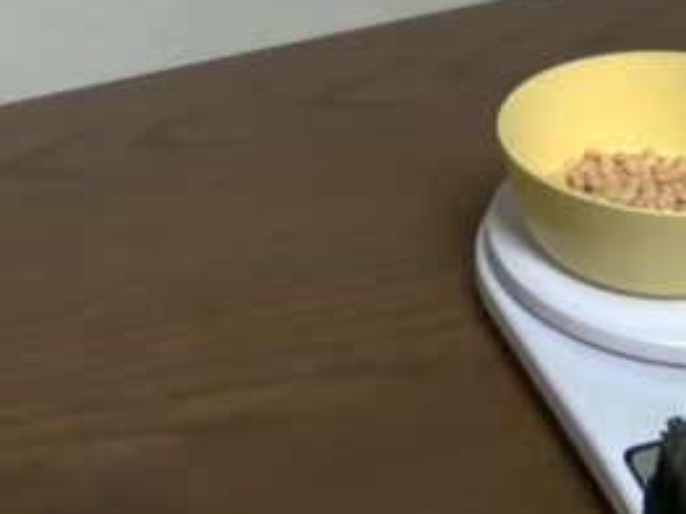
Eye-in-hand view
what depth is the point at 327,48 at
Use centimetres. Reply in plain English. -> Approximately 61.1 cm.
Distance of the point at 656,196 from the lens, in centimetres? Reply in plain English. -> Its depth is about 34.2 cm.
Need to know the nearer one: the point at 434,262 or the point at 37,450. Reply in plain English. -> Going with the point at 37,450.
How far does the point at 470,168 sit from the point at 434,262, in centimetres? Reply in plain English. -> ~8.6 cm
So how far away from us is the point at 619,405 in this picture, in centimetres? Reply in plain English. -> Close to 29.5 cm.
Which one is closer up, the point at 533,306 or the point at 470,168? Reply in plain English. -> It looks like the point at 533,306 is nearer.
